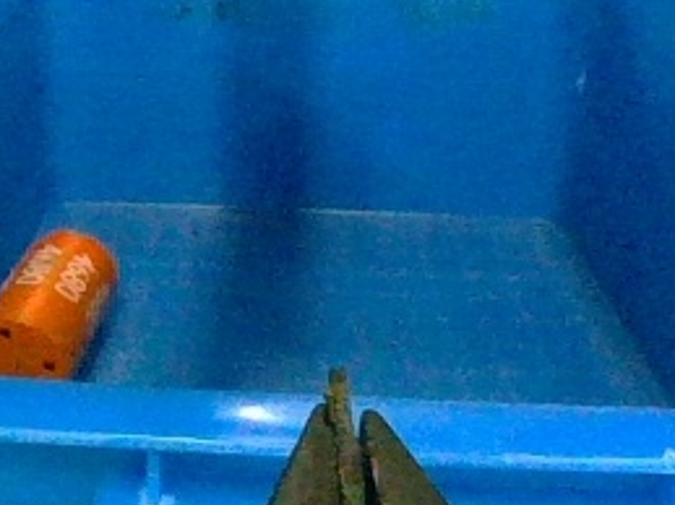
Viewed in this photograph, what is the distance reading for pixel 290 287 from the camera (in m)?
0.524

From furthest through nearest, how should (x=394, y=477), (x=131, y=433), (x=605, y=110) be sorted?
1. (x=605, y=110)
2. (x=131, y=433)
3. (x=394, y=477)

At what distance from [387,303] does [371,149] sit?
10.3 cm

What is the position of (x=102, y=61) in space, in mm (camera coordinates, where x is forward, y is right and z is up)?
(545, -126, 103)

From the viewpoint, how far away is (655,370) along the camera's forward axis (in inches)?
18.33

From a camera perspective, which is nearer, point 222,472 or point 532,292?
point 222,472

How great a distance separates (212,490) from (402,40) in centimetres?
42.2

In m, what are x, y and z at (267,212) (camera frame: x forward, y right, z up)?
(0.588, -0.040, 0.023)

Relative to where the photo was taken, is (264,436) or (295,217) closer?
(264,436)

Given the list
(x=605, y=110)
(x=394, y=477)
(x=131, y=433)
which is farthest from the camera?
(x=605, y=110)

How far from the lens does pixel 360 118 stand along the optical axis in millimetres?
573

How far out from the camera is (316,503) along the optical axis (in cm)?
8.4

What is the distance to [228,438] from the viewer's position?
0.156 metres

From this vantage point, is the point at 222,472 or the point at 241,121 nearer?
the point at 222,472

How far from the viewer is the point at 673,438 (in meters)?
0.166

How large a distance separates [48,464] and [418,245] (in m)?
0.414

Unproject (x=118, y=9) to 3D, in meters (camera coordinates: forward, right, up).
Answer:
(0.536, -0.115, 0.129)

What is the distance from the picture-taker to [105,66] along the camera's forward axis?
0.547 metres

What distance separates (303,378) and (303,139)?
162 mm

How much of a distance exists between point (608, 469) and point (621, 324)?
353 mm

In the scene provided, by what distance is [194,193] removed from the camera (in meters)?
0.583

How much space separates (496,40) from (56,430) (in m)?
0.445

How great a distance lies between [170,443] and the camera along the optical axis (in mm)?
155
